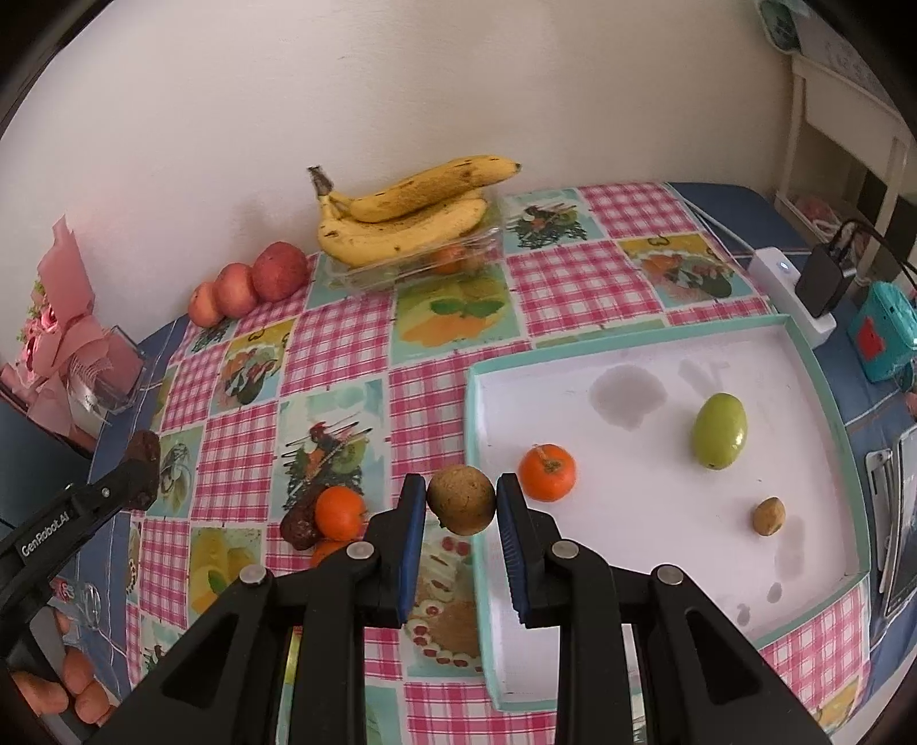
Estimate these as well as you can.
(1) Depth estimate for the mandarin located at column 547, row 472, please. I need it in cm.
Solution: The camera is 19 centimetres from the mandarin located at column 547, row 472.
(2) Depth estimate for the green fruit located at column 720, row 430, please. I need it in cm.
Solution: The camera is 17 centimetres from the green fruit located at column 720, row 430.
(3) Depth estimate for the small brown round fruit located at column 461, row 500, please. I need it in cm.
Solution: The camera is 11 centimetres from the small brown round fruit located at column 461, row 500.
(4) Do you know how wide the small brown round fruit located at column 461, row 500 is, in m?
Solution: Looks like 0.02 metres.
